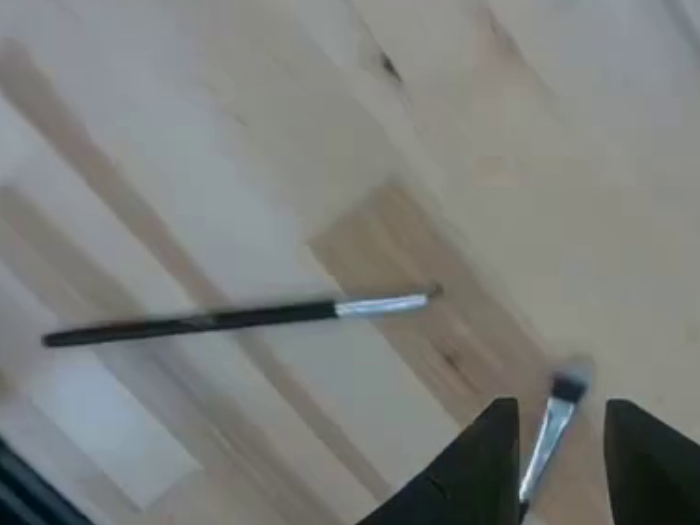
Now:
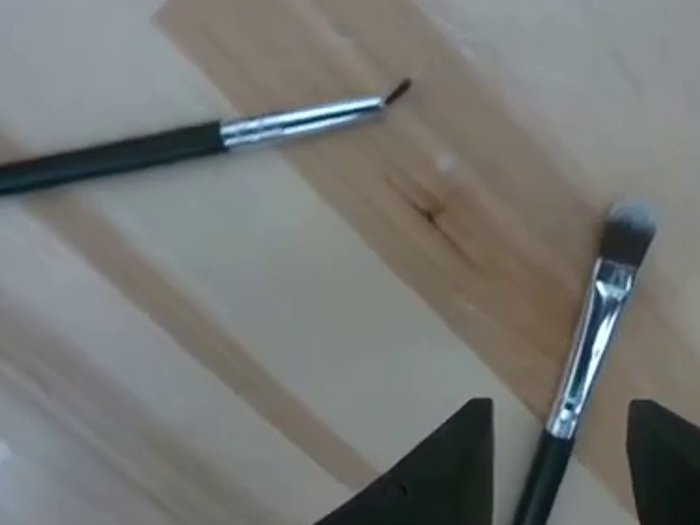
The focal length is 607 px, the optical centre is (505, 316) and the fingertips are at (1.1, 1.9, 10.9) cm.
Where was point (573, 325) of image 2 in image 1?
[534, 433]
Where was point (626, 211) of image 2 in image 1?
[571, 370]
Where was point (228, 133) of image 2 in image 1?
[338, 307]
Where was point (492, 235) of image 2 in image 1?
[488, 376]
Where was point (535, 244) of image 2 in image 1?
[514, 383]
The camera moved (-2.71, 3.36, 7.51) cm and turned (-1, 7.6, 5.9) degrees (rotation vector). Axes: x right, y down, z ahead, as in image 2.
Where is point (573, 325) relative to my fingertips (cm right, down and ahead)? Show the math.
Same point in image 1: (534, 433)
Lens distortion: small
Without the rotation = (534, 433) rotated by (1, -7.6, -5.9) degrees = (465, 423)
Shift in x = 465 - 573 = -108 px
Pixels from centre = 465 - 505 = -40 px
Depth = (focal length × move right - pixels from centre × move ahead) / shift = (607 × (-2.71) - (-40) × 7.51) / (-108) = (-1644.97 - (-300.4)) / (-108) = -1344.57 / (-108) = 12.4 cm
Right of the camera = (x - centre x) × depth / focal length = (573 - 505) × 12.4 / 607 = 1.4 cm
Down from the camera = (y - centre y) × depth / focal length = (325 - 316) × 12.4 / 607 = 0.2 cm
Offset = (right, down, depth) - fingertips = (1.4, 0.2, 12.4) - (1.1, 1.9, 10.9) = (0.3, -1.7, 1.5) cm
Between the fingers? no
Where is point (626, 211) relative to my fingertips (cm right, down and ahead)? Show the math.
Same point in image 1: (571, 370)
Lens distortion: small
Without the rotation = (571, 370) rotated by (1, -7.6, -5.9) degrees = (495, 356)
Shift in y = 356 - 211 = 145 px
Pixels from centre = 356 - 316 = 40 px
Depth = (focal length × move down - pixels from centre × move ahead) / shift = (607 × 3.36 - 40 × 7.51) / 145 = (2039.52 - 300.4) / 145 = 1739.12 / 145 = 12.0 cm
Right of the camera = (x - centre x) × depth / focal length = (626 - 505) × 12.0 / 607 = 2.4 cm
Down from the camera = (y - centre y) × depth / focal length = (211 - 316) × 12.0 / 607 = -2.1 cm
Offset = (right, down, depth) - fingertips = (2.4, -2.1, 12.0) - (1.1, 1.9, 10.9) = (1.3, -4.0, 1.1) cm
Between the fingers? no
